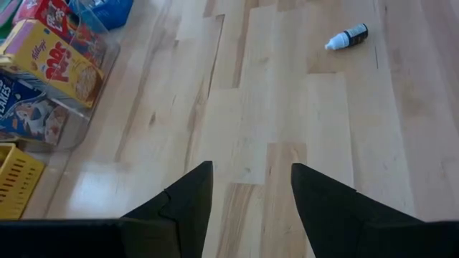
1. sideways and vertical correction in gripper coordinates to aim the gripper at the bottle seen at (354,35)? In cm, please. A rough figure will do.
13 centimetres to the right, 7 centimetres up
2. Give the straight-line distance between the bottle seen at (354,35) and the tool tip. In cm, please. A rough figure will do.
25 centimetres
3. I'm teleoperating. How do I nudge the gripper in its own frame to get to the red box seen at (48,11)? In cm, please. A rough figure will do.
29 centimetres to the left, 11 centimetres up, 29 centimetres forward
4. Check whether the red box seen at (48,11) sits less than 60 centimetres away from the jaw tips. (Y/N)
Y
